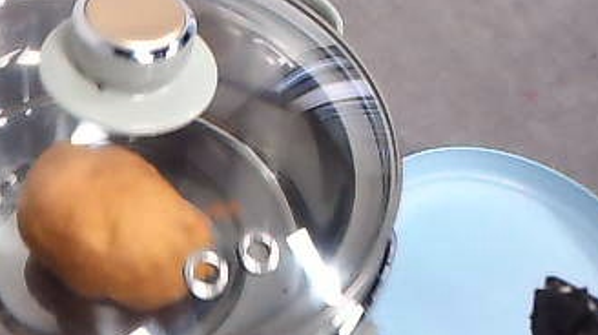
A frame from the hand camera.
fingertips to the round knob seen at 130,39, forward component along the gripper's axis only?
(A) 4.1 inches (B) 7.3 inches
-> B
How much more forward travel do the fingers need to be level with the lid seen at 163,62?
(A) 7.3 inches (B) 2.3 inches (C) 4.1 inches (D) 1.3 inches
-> A
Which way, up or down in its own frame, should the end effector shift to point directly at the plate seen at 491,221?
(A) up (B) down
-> B
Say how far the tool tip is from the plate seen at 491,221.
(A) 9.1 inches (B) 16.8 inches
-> B
